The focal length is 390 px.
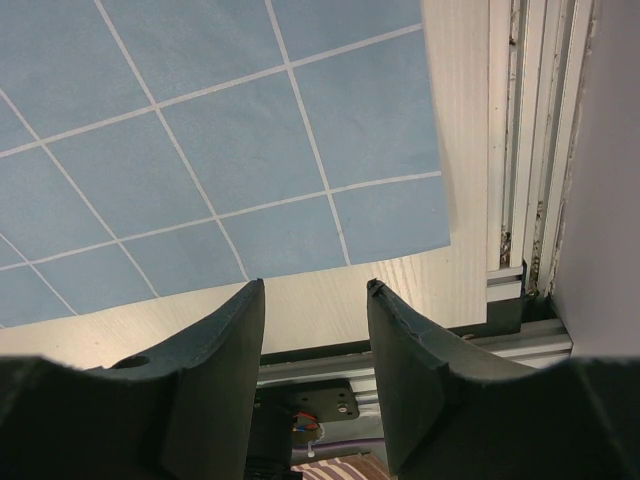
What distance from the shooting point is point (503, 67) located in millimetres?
227

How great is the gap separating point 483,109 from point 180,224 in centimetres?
21.4

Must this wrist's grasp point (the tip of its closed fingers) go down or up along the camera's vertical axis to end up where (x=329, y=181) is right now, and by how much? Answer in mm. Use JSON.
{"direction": "up", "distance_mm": 56}

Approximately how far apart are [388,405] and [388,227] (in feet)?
0.61

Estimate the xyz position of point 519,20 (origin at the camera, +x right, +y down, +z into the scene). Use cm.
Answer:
(11.3, -12.5, 21.9)

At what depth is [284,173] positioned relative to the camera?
0.834ft

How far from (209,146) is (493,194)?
7.83 inches

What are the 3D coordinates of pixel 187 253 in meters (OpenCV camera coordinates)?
(-0.101, 0.009, 0.298)

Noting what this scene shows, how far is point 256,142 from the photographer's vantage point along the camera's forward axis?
0.791ft

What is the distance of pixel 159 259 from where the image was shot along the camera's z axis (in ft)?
0.99

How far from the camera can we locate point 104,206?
27.3 centimetres

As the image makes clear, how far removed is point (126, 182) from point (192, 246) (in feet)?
0.21

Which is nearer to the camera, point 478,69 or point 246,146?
point 478,69

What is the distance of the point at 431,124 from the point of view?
231 millimetres

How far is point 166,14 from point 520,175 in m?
0.24

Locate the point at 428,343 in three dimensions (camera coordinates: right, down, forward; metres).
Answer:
(0.024, 0.023, 0.086)

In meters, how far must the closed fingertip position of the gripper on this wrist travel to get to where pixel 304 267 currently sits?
0.15

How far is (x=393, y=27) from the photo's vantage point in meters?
0.20

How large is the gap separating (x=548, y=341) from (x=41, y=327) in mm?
478

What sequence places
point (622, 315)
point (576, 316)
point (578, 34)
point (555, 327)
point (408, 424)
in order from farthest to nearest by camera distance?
point (555, 327), point (576, 316), point (622, 315), point (578, 34), point (408, 424)

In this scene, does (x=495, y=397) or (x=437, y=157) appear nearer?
(x=495, y=397)

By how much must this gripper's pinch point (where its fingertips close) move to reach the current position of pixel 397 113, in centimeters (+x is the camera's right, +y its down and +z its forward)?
(4.7, -9.2, 7.9)

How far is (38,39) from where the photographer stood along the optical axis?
8.11 inches

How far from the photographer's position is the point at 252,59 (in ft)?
0.69

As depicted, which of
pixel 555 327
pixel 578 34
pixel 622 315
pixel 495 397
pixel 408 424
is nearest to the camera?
pixel 495 397

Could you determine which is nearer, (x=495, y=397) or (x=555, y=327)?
(x=495, y=397)

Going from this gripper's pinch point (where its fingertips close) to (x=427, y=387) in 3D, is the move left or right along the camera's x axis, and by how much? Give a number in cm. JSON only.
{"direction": "right", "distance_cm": 2.0}
